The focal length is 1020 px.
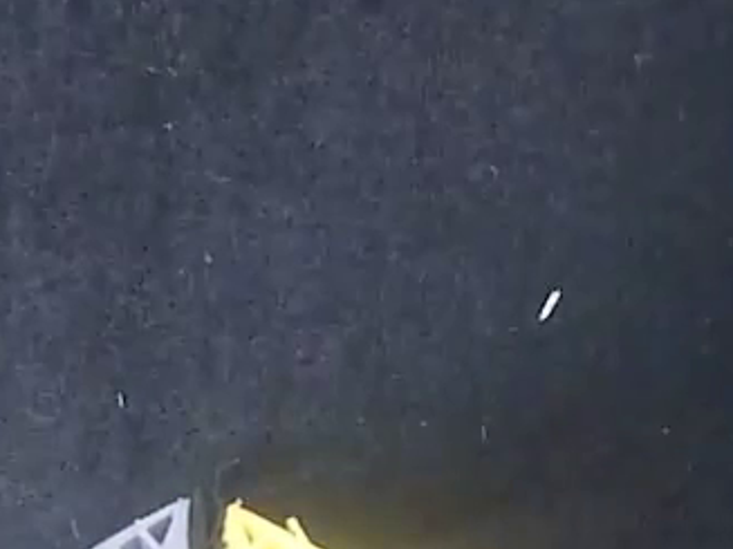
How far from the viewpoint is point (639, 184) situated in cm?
14.1

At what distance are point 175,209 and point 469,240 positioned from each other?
4.0 cm

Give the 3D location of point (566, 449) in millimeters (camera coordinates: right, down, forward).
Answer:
(27, 23, 136)

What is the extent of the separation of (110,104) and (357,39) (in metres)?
0.034

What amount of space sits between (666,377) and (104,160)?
0.081m

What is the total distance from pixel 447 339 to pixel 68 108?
0.060m

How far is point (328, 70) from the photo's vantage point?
0.140 m

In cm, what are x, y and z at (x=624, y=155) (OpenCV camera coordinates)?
(3.4, -1.6, 14.1)

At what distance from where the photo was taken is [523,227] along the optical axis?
5.48 inches

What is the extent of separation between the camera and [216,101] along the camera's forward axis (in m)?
0.139

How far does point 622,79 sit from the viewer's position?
142 mm

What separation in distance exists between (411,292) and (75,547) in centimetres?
5.6

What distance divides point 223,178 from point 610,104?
0.053 m

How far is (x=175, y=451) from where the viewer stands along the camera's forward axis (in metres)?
0.133

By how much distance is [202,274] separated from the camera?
0.136 meters

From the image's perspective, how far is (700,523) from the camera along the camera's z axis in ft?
0.446

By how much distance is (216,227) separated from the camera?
137 mm

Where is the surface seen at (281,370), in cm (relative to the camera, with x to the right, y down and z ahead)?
(-1.1, 1.3, 13.5)
